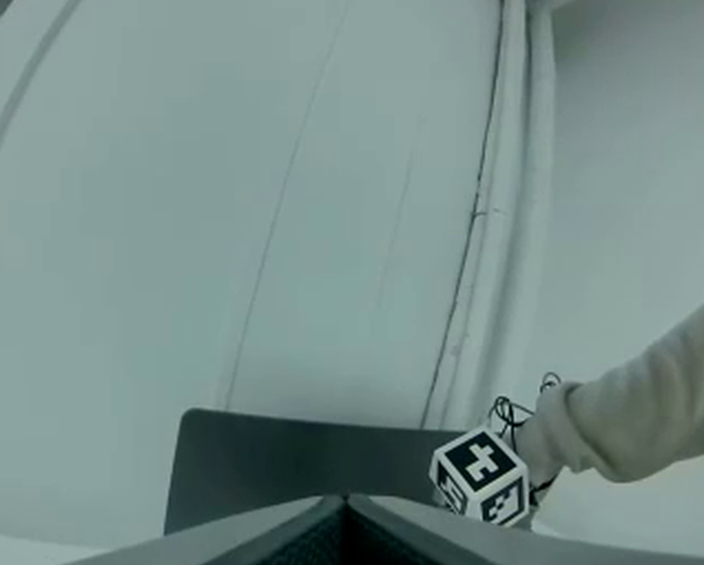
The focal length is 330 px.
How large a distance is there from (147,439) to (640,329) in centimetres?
127.8

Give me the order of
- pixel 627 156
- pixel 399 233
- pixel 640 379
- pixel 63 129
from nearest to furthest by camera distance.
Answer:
pixel 640 379
pixel 63 129
pixel 399 233
pixel 627 156

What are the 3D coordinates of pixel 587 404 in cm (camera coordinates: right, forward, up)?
(23.6, 27.9, -11.3)

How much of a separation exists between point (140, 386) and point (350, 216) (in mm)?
500

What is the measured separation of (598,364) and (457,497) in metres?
0.904

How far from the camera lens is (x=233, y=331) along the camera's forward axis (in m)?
0.549

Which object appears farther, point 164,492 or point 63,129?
point 164,492

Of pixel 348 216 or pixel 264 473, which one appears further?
pixel 348 216

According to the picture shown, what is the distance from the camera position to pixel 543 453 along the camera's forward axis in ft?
0.956

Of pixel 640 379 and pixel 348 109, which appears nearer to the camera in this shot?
pixel 640 379

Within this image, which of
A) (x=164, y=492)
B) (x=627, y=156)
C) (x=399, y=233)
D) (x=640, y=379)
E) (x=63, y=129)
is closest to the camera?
(x=640, y=379)

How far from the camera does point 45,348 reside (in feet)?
1.260

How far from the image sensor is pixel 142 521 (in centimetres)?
43.5

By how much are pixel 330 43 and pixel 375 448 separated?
83.6cm

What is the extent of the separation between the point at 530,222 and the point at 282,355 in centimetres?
83.6

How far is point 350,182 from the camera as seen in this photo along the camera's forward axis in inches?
27.02

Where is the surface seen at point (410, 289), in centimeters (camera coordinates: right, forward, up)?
(13.6, 77.4, -1.4)

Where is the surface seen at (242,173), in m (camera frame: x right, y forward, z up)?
(-0.187, 0.563, 0.191)

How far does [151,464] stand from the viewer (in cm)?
45.8

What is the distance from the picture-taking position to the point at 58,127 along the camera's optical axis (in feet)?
1.311

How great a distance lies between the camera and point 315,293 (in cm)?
63.7

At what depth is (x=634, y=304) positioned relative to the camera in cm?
86.7

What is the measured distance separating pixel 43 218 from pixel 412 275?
0.713 meters
